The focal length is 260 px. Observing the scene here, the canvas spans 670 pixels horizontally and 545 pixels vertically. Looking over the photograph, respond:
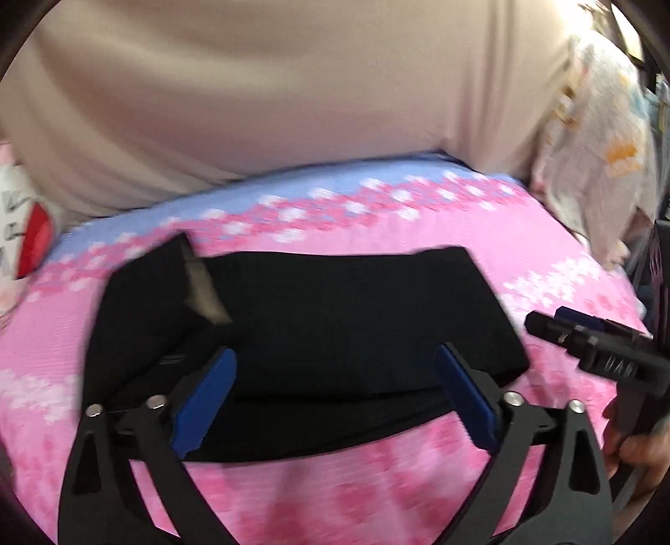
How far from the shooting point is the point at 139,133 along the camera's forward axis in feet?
0.964

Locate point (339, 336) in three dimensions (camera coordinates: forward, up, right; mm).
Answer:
(223, -55, 5)

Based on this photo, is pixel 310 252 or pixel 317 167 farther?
pixel 317 167

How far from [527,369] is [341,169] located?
46.2 cm

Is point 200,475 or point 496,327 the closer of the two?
point 200,475

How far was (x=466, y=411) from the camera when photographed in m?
0.077

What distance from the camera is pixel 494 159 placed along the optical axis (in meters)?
0.491

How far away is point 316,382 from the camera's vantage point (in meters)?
0.191

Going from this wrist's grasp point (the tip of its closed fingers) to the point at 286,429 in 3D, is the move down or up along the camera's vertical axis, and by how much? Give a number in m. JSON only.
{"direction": "down", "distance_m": 0.081}

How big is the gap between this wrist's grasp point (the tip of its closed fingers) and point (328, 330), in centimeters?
9.7

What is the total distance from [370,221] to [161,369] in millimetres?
326

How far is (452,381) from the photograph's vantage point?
94mm

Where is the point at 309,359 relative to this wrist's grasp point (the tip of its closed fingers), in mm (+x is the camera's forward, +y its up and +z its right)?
(75, -37, -20)

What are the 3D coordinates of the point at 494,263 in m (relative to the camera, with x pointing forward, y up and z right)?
(0.329, 0.015, 0.237)

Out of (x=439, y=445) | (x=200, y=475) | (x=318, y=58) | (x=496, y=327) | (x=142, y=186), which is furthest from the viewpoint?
(x=142, y=186)

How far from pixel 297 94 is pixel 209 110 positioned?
138 millimetres

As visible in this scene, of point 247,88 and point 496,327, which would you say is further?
point 247,88

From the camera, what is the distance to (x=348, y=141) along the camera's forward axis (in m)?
0.435

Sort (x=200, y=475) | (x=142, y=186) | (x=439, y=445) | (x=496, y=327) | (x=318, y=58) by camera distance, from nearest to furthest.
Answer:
(x=200, y=475), (x=439, y=445), (x=496, y=327), (x=318, y=58), (x=142, y=186)

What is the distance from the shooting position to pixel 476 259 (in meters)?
0.333

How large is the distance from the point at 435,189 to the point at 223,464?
517 millimetres

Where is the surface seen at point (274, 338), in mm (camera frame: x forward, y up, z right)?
(215, -57, -52)

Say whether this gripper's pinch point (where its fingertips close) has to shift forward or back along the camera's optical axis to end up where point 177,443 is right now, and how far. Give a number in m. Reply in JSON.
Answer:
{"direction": "back", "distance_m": 0.075}

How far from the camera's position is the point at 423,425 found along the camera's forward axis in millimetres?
174

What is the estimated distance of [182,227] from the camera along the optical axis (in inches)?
14.66

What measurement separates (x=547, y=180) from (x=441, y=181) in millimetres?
300

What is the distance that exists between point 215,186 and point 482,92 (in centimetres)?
58.6
